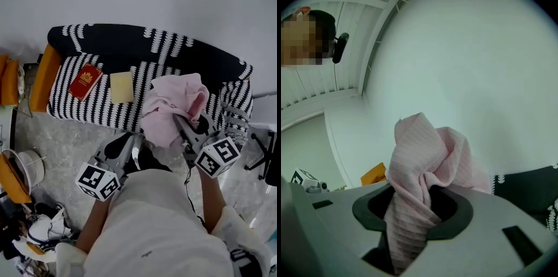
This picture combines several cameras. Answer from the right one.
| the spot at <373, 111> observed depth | 1489 mm |
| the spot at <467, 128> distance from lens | 530 mm |
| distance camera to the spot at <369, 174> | 1212 mm |
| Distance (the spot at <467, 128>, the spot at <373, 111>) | 1684 mm |
